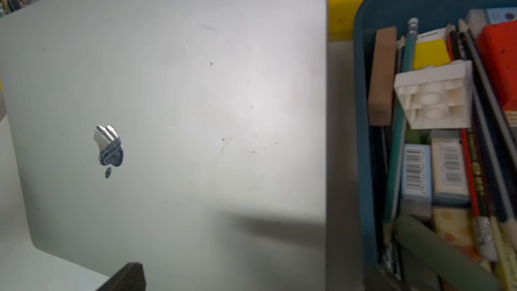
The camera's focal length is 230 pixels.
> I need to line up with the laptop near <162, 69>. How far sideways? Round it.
Left 5 centimetres
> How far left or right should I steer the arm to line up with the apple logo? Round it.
Left 10 centimetres
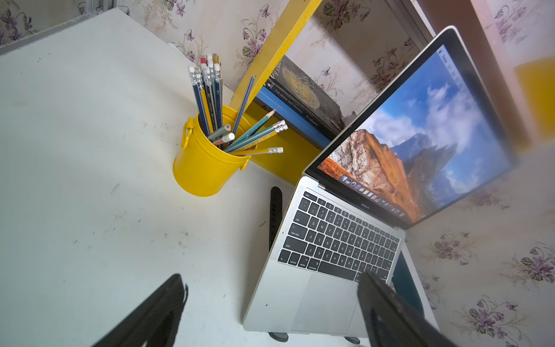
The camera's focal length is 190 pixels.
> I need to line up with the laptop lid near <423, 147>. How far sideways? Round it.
Right 20 centimetres
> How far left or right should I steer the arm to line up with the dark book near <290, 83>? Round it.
Right 3 centimetres
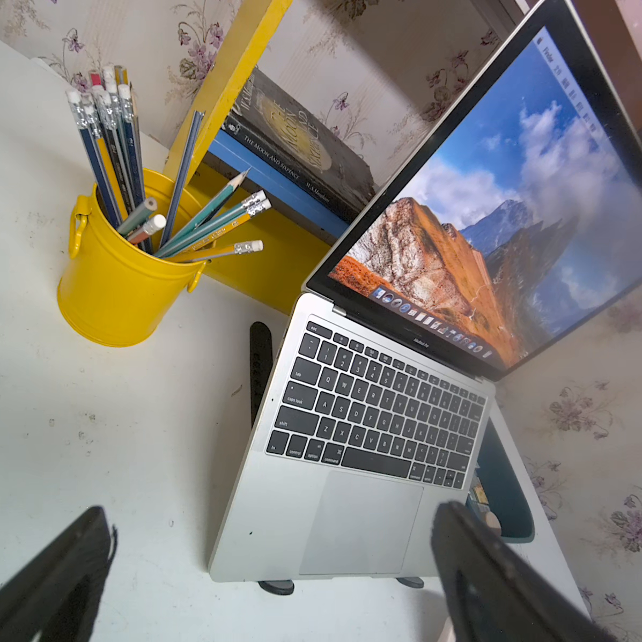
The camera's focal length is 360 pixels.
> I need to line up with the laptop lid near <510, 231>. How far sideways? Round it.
Right 18 centimetres
